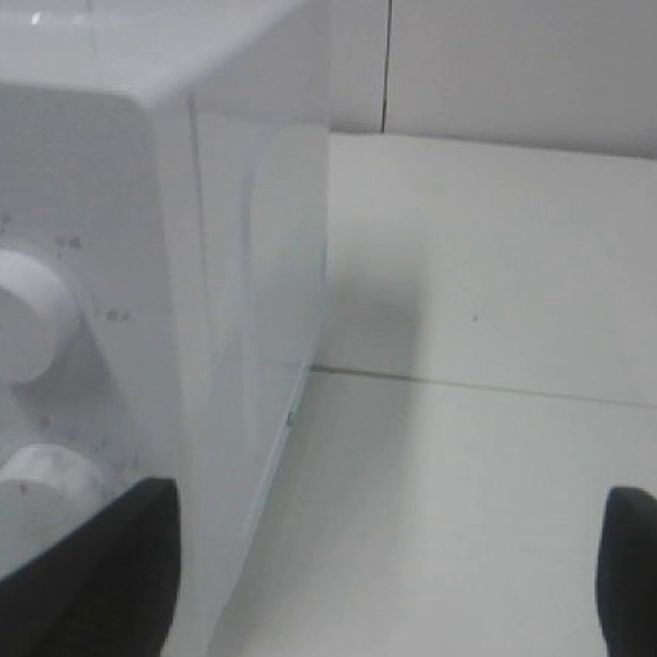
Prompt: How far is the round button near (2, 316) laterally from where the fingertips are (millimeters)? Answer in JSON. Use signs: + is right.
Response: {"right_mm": -107}

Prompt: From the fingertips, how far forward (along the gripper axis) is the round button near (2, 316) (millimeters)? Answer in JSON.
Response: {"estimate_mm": 101}

